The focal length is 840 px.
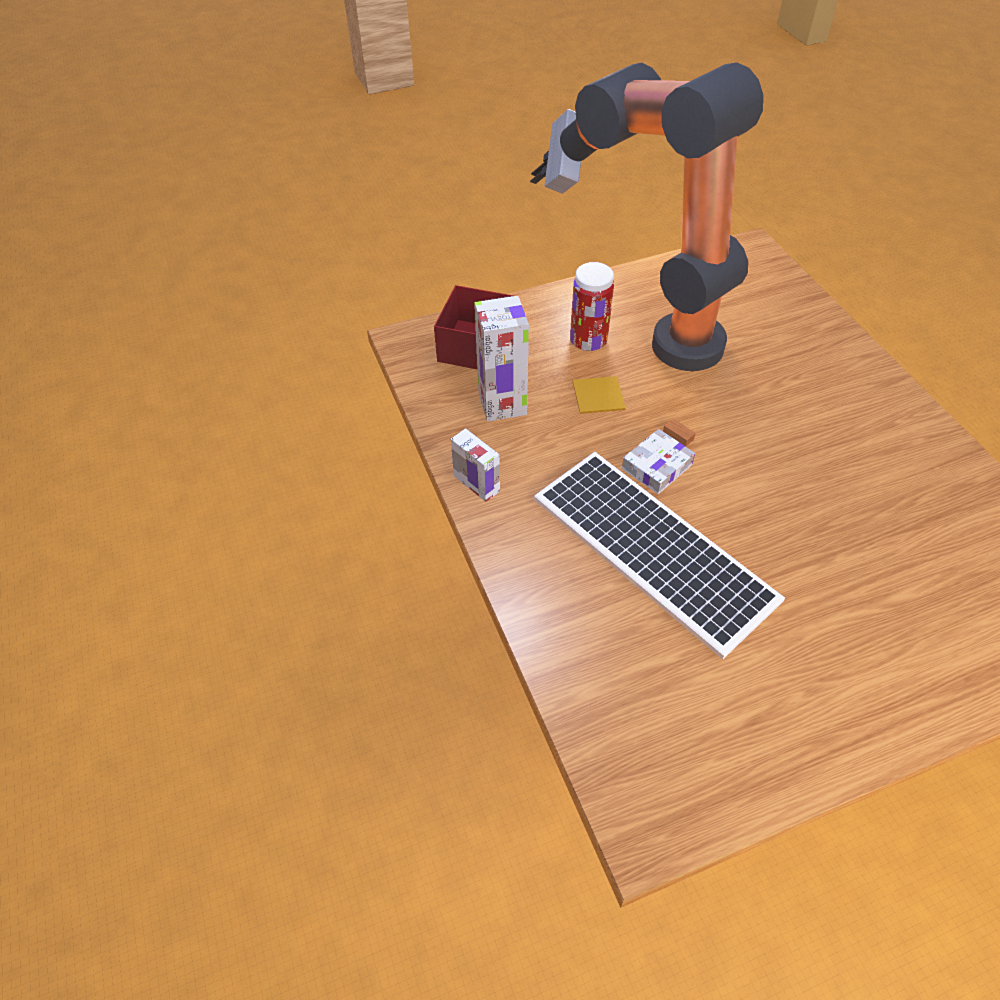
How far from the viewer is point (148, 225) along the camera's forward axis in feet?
9.03

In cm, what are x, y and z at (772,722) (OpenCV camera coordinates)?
(33.8, 27.6, 104.0)

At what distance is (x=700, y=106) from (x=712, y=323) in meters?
0.37

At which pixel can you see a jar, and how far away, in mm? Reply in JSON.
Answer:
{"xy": [591, 306], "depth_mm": 1379}

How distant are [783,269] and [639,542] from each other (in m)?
0.73

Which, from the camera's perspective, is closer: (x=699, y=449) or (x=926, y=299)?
(x=699, y=449)

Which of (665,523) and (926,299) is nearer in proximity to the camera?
(665,523)

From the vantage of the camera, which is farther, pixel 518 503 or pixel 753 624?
pixel 518 503

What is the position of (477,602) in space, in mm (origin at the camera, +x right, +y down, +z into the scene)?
(-50, 227, 1853)

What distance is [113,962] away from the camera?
4.671 ft

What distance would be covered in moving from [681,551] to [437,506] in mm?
936

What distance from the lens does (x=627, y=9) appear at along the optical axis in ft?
12.25

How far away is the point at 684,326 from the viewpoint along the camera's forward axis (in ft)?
4.55

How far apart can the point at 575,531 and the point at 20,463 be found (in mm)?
1611

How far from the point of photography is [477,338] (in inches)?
50.80

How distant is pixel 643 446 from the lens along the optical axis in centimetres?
128.6

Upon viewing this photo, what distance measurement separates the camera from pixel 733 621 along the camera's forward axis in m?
1.11

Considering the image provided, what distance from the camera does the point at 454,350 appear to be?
4.650ft
